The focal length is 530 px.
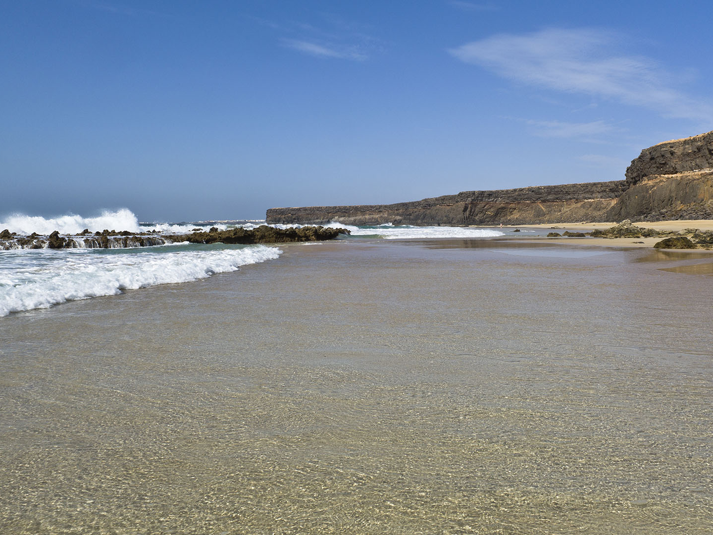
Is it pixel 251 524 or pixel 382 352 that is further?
pixel 382 352

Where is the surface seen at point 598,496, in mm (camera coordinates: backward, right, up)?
(-1643, 751, -708)

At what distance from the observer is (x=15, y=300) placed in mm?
5829

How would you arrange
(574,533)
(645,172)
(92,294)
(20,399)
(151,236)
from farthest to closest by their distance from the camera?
(645,172) > (151,236) > (92,294) > (20,399) > (574,533)

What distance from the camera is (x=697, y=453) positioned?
1.92 m

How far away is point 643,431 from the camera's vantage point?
2142 millimetres

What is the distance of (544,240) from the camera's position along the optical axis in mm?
25669

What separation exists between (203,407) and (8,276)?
6.98 meters

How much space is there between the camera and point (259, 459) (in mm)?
1951

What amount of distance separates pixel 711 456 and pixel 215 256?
12.3 meters

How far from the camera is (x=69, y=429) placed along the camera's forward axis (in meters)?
2.30

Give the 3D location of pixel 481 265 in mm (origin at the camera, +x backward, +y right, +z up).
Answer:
(-11069, 2601, 35)

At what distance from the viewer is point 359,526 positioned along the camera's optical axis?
5.01 feet

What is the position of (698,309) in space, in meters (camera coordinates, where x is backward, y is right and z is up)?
(-5.18, 3.35, -0.41)

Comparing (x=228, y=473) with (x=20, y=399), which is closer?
(x=228, y=473)

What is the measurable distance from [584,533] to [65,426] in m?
2.08

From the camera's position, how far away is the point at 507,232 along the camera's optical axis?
47.9 m

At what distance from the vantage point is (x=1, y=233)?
24039mm

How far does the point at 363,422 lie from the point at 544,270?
8.31 metres

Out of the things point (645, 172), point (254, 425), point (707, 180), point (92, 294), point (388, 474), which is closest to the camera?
point (388, 474)

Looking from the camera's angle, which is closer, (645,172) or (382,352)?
(382,352)

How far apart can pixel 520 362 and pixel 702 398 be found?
38.9 inches

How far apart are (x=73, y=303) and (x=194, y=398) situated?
4.30 meters
